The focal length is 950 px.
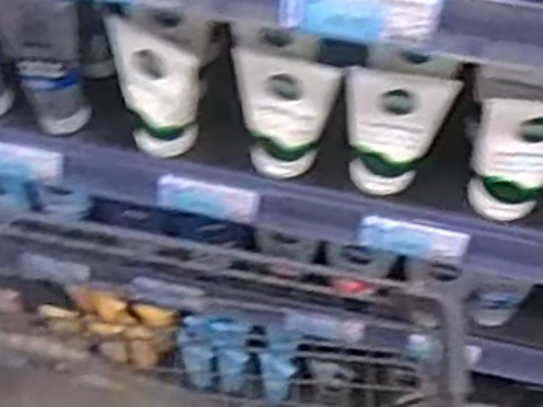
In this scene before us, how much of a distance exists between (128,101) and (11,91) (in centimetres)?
12.2

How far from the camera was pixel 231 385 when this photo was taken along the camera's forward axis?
1272 millimetres

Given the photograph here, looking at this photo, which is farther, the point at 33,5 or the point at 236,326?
the point at 236,326

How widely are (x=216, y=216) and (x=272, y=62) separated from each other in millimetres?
167

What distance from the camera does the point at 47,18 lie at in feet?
2.246

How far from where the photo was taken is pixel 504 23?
1.706ft

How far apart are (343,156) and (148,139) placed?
163 millimetres

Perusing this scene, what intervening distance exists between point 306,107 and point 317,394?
0.673 metres

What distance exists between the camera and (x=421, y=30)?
0.530m

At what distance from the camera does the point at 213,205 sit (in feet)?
2.636

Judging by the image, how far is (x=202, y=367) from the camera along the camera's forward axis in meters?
1.293

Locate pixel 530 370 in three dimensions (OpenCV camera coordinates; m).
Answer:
(0.275, 0.178, 1.040)

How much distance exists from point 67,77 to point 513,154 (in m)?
0.344

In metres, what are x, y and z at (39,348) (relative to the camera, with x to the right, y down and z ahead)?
(-0.268, 0.169, 1.095)

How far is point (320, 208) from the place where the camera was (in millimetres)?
800

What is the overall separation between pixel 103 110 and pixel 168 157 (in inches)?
3.24

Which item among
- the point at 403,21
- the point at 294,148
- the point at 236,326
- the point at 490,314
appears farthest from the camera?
the point at 236,326

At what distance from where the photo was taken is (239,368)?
1.250 metres

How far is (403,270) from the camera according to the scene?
0.937 meters

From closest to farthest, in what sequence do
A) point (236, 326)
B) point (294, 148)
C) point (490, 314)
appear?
point (294, 148), point (490, 314), point (236, 326)

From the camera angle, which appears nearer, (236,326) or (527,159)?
(527,159)

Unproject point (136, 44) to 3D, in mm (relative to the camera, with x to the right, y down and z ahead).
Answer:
(-101, -119, 705)

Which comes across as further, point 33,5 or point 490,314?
point 490,314
